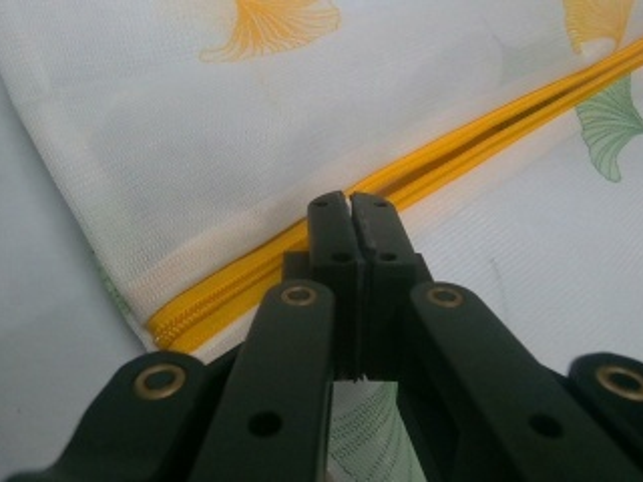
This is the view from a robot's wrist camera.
Input: Is the surface at [224, 366] or is the surface at [189, 65] the farther one from the camera? Tell me briefly.
Output: I think the surface at [189, 65].
Input: Estimate how far from the lens the surface at [49, 131] is. Answer in centimetres. Tell me briefly.
Output: About 11.1 centimeters.
Input: So how far is the surface at [615, 119] from the surface at [189, 65]? Answer in centimetres. Tell me briefly.
Output: Just about 16.3 centimeters.
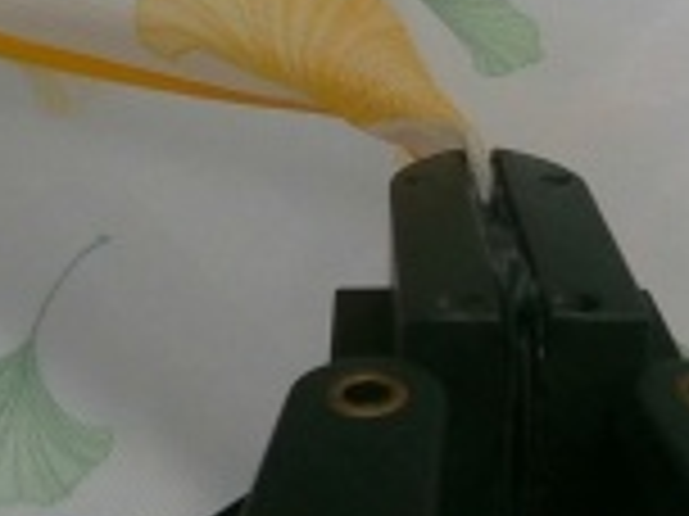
Input: Is the surface at [197, 29] or is the surface at [24, 246] the farther one from the camera? Tell me briefly.
Output: I think the surface at [24, 246].
Input: Estimate how far from the lens the surface at [641, 473] is. Answer in centimetres. Tell me briefly.
Output: About 7.5 centimeters.
Input: So how far is the surface at [197, 29] from the surface at [414, 282]? Answer in centimetres. Tell me briefly.
Output: Just about 10.6 centimeters.
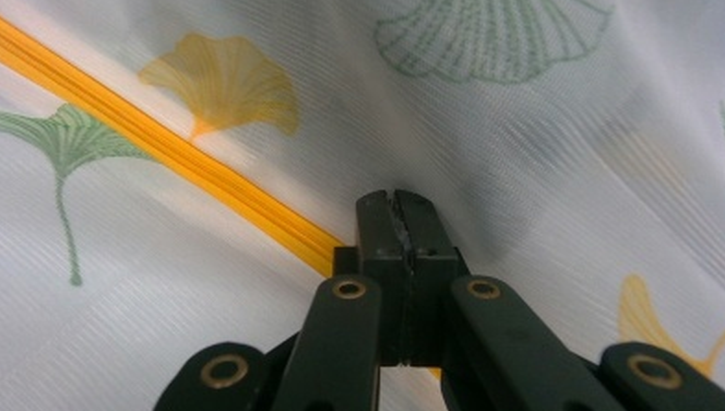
Input: Estimate how far from the lens the surface at [462, 170] is. Answer in centimetres. Tell me briefly.
Output: About 8.9 centimeters.
Input: So how far is the surface at [462, 170] from the surface at [504, 177]? Answer in centimetres. Tell me briefly.
Output: Just about 0.9 centimeters.
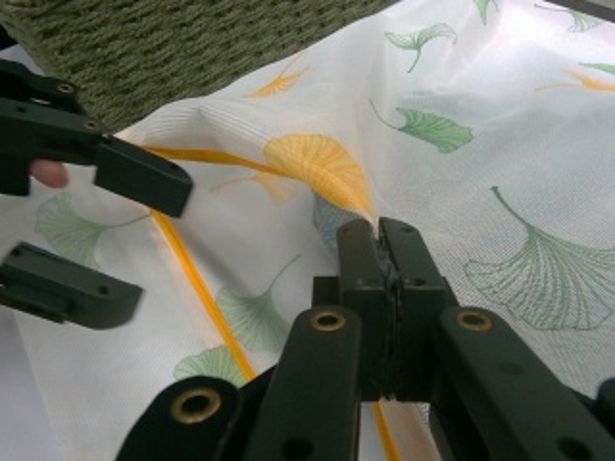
Input: Estimate how far from the lens the surface at [58, 235] is. Answer in centimetres. Tell me briefly.
Output: About 29.1 centimeters.
Input: So how far is the surface at [429, 183] from the surface at [58, 235]? Answer in centimetres. Tell me briefly.
Output: Just about 25.0 centimeters.
